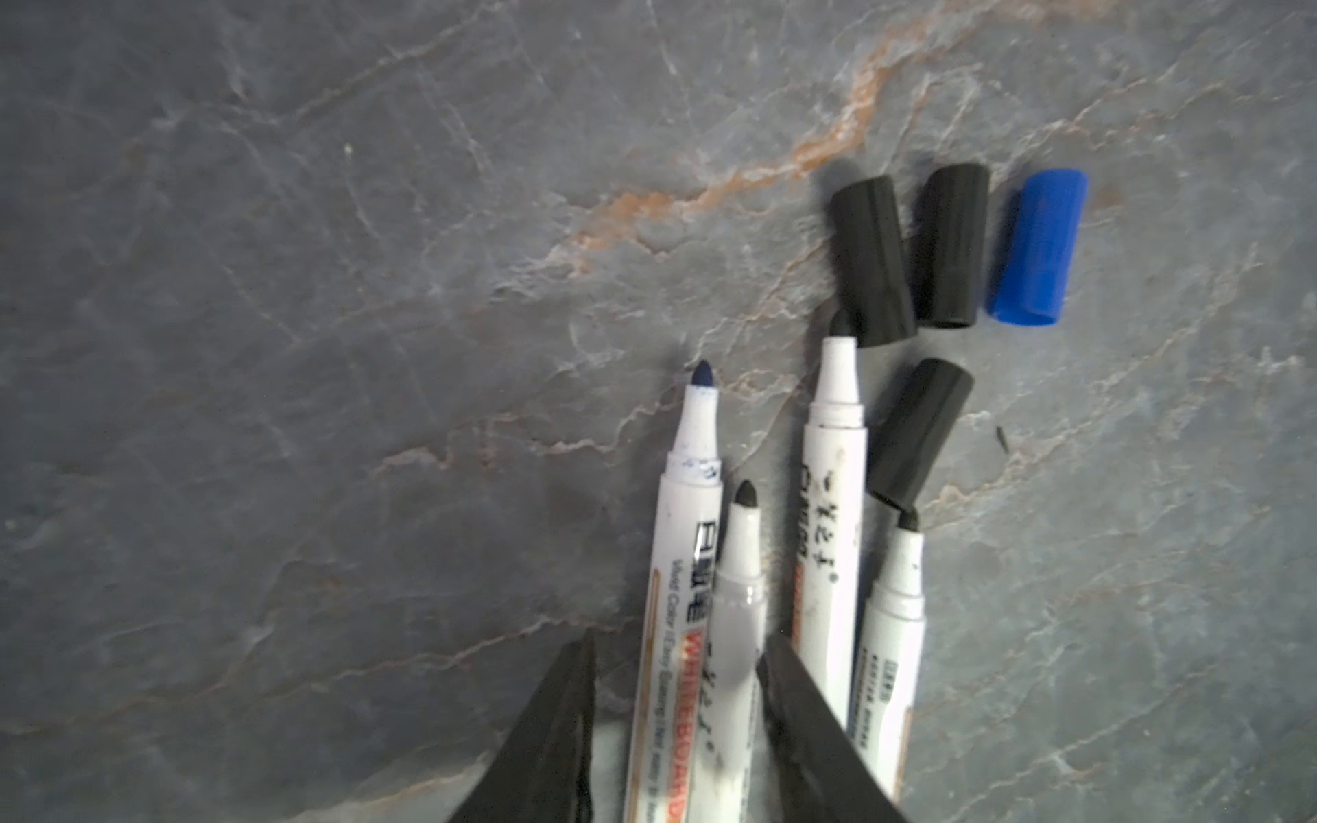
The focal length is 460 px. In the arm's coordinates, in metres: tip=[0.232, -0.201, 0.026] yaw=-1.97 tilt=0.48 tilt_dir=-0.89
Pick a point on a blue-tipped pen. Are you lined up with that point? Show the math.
Blue-tipped pen: at (678, 570)
Spot straight below the gripper: (652, 644)
Error right in the image ≈ 0.005 m
Error up in the image ≈ 0.016 m
Image right, in the arm's axes = (cos(yaw), sin(yaw)) = (cos(-1.97), sin(-1.97)) = (-0.389, -0.921)
Image up, in the arm's axes = (-sin(yaw), cos(yaw)) = (0.921, -0.389)
Move = error right · image right + error up · image up = 0.005 · (-0.389, -0.921) + 0.016 · (0.921, -0.389) = (0.013, -0.011) m
New position = tip + move = (0.232, -0.201) + (0.013, -0.011) = (0.245, -0.212) m
Length of the move = √(0.013² + (-0.011)²) = 0.017 m
Lined up (within 0.02 m)? 0.017 < 0.02, so yes
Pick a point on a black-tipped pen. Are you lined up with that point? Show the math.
Black-tipped pen: at (741, 577)
Spot straight below the gripper: (652, 644)
Error right in the image ≈ 0.020 m
Error up in the image ≈ 0.015 m
Image right, in the arm's axes = (cos(yaw), sin(yaw)) = (cos(-1.97), sin(-1.97)) = (-0.389, -0.921)
Image up, in the arm's axes = (-sin(yaw), cos(yaw)) = (0.921, -0.389)
Move = error right · image right + error up · image up = 0.020 · (-0.389, -0.921) + 0.015 · (0.921, -0.389) = (0.006, -0.024) m
New position = tip + move = (0.232, -0.201) + (0.006, -0.024) = (0.238, -0.225) m
Length of the move = √(0.006² + (-0.024)²) = 0.025 m
Lined up (within 0.02 m)? 0.025 ≥ 0.02, so no
